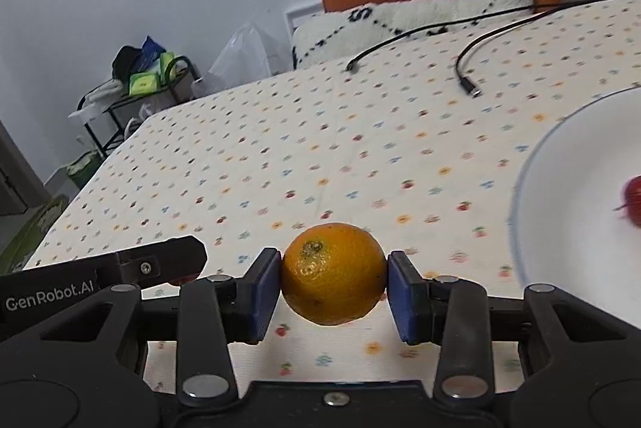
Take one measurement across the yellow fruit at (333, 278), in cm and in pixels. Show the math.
Physical size ~ 3.1 cm
Opposite edges: (333, 223), (333, 325)
Apparent size = 325 - 223 = 102 px
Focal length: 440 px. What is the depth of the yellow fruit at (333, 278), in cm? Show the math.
Distance = focal length * physical size / apparent size = 440 * 3.1 / 102 = 13.4 cm
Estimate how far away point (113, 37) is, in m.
1.887
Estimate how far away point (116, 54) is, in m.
1.941
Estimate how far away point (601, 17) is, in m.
0.381
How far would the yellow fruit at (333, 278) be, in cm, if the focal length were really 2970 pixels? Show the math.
Distance = focal length * physical size / apparent size = 2970 * 3.1 / 102 = 90.3 cm
